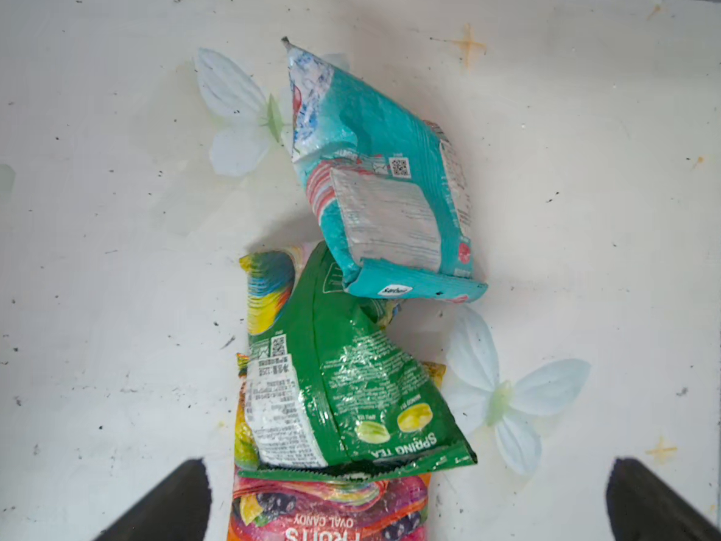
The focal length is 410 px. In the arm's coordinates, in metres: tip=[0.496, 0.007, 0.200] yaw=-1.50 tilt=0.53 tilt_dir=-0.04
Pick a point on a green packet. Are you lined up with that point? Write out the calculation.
Green packet: pixel (349, 413)
Where the gripper would land: (390, 375)
Offset right in the picture ≈ -0.020 m
Offset up in the picture ≈ -0.019 m
Picture right, in the arm's axes = (cos(yaw), sin(yaw)) = (cos(-1.50), sin(-1.50)) = (0.071, -0.997)
Picture up, in the arm's axes = (-sin(yaw), cos(yaw)) = (0.997, 0.071)
Move = offset right × picture right + offset up × picture up = -0.020 × (0.071, -0.997) + (-0.019) × (0.997, 0.071) = (-0.020, 0.019) m
Goal = tip + move = (0.496, 0.007) + (-0.020, 0.019) = (0.476, 0.026) m
Distance to move = √((-0.020)² + 0.019²) = 0.028 m
Lined up (within 0.02 m)? 0.028 ≥ 0.02, so no
